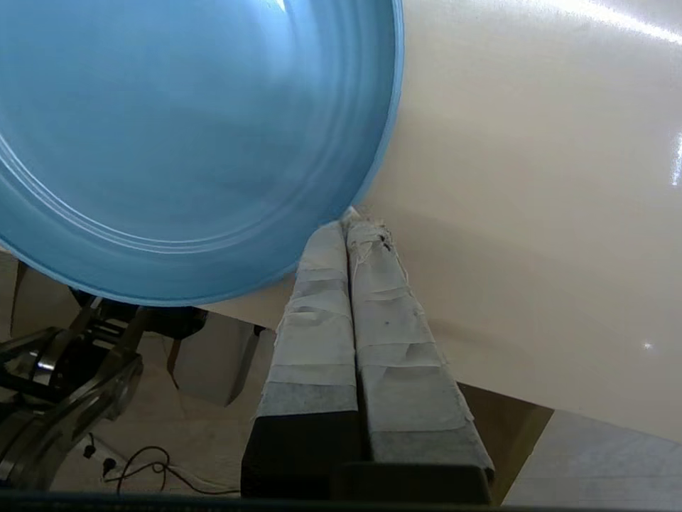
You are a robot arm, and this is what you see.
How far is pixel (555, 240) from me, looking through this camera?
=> 21.5 cm
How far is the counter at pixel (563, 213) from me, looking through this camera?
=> 21.0 cm
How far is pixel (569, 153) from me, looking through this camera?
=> 19.9 cm
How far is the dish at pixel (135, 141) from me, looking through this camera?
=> 18.8 cm
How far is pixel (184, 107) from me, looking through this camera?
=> 18.4 cm
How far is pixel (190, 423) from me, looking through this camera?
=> 137.3 cm
